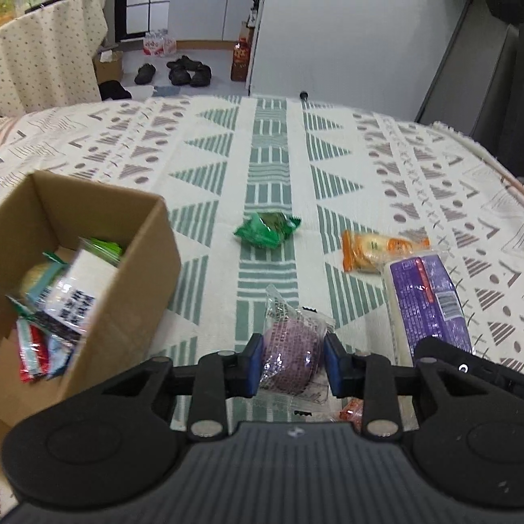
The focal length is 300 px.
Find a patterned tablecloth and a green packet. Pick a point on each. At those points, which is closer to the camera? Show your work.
Patterned tablecloth: pixel (418, 169), depth ≈ 43.3 cm
Green packet: pixel (267, 229), depth ≈ 26.9 cm
Compare the depths: 26.9 < 43.3
Closer to the camera: green packet
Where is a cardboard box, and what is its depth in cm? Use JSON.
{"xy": [144, 258], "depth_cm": 16.5}
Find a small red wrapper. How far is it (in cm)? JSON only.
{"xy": [350, 413], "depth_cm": 19.3}
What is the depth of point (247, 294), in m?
0.26
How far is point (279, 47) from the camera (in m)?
1.16
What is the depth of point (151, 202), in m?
0.18
